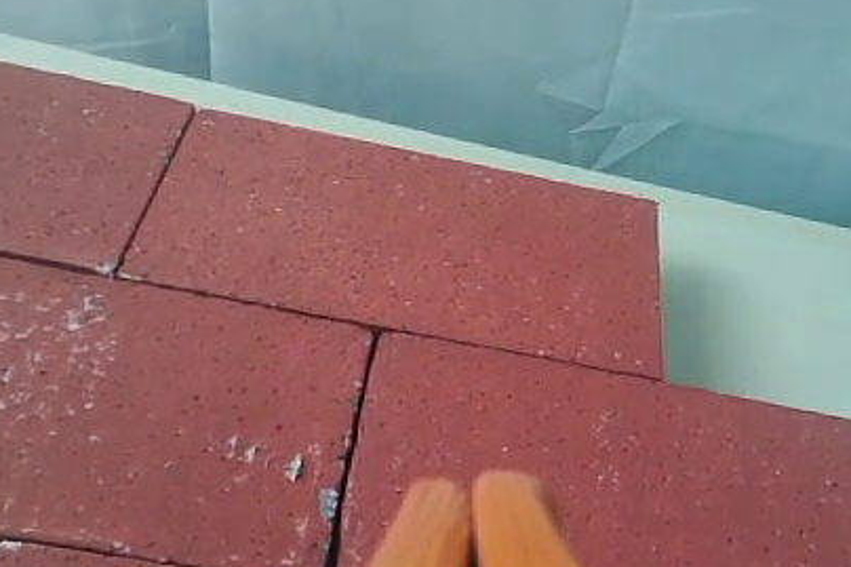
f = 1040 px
Query: How far away from the viewer does the red bricks sit?
A: 3.124 m
B: 1.676 m
C: 0.482 m
D: 0.899 m
Result: C
Query: What's the overall length of one of the red bricks?
A: 0.122 m
B: 0.452 m
C: 0.235 m
Result: C
